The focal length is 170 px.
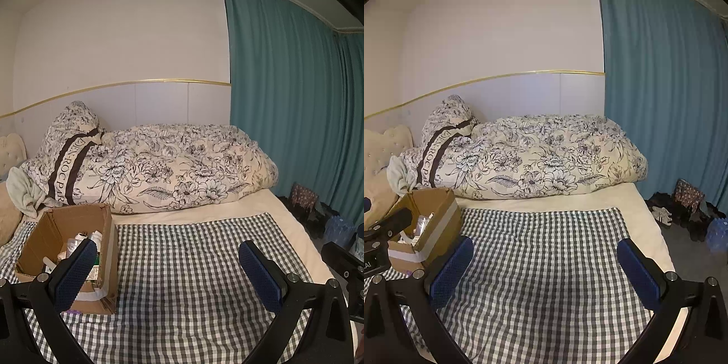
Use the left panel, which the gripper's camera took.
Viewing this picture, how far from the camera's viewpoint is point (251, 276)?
0.287 feet

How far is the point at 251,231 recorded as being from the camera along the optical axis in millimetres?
559

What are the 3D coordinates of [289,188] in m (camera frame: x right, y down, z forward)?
(1.253, 0.060, 1.724)

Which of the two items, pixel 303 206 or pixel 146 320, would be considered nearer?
pixel 146 320

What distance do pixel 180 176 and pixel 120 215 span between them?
11.18 inches

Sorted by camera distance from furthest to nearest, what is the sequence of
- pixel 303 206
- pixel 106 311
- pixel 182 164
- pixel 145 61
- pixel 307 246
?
pixel 303 206 → pixel 145 61 → pixel 182 164 → pixel 307 246 → pixel 106 311

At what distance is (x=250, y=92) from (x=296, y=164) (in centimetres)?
92.5

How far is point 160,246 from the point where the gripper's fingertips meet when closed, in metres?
0.421

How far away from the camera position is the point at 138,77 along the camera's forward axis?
1.096 metres

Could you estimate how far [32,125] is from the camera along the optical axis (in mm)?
1118

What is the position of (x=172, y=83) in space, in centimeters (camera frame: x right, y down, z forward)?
(-5.3, -73.0, 114.1)

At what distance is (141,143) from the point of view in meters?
0.770

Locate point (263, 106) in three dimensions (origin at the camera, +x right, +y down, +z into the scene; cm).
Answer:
(71.5, -65.6, 128.3)

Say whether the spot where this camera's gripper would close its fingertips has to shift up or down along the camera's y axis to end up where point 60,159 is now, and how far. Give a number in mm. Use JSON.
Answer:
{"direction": "up", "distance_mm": 145}

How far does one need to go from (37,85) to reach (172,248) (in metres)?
1.746

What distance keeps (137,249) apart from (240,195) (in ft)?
1.589

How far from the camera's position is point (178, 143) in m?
0.855

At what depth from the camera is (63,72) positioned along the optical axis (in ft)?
3.212

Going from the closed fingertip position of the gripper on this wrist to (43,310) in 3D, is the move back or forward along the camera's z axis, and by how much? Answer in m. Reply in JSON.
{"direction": "back", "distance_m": 0.091}

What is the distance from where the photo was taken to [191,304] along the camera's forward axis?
33.5 centimetres

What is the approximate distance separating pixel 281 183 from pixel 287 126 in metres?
0.623

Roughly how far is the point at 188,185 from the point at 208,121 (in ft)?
2.620

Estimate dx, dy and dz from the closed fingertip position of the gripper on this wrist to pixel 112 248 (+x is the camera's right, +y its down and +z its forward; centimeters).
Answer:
(-15.9, 12.1, 25.1)

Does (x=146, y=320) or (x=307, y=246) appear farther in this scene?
(x=307, y=246)

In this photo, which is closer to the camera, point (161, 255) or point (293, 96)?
point (161, 255)

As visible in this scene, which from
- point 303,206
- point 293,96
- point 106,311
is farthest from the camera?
point 303,206

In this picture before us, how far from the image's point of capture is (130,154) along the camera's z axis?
69.7 centimetres
